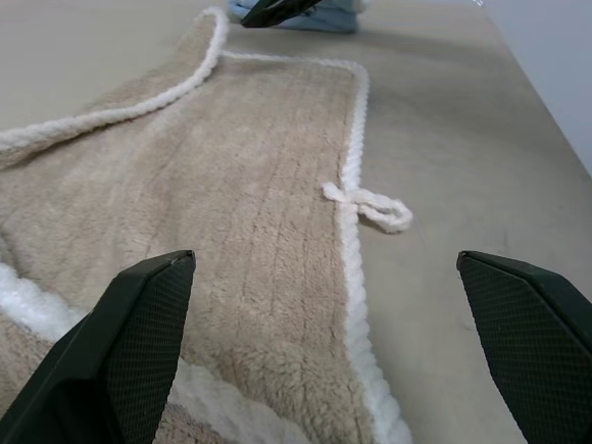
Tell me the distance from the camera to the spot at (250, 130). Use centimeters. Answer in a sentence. The distance between the lens and the spot at (250, 130) is 24.8 cm.
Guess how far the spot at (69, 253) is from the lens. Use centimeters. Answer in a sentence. In camera coordinates, the spot at (69, 253) has a depth of 15.9 cm.
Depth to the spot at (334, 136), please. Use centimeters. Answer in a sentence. The estimated depth of the spot at (334, 136) from the camera is 25.0 cm.
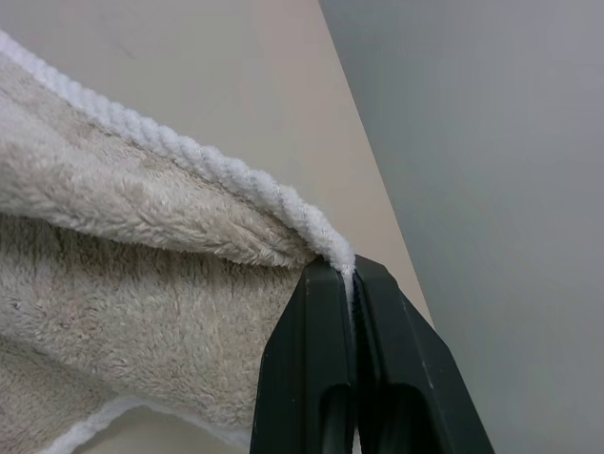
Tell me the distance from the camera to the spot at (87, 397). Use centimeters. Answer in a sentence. The distance between the lens and the spot at (87, 397) is 11.6 cm.
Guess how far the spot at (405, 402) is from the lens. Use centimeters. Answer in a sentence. In camera coordinates, the spot at (405, 402) has a depth of 6.1 cm.
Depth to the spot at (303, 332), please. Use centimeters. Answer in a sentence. The estimated depth of the spot at (303, 332) from the camera is 6.7 cm.
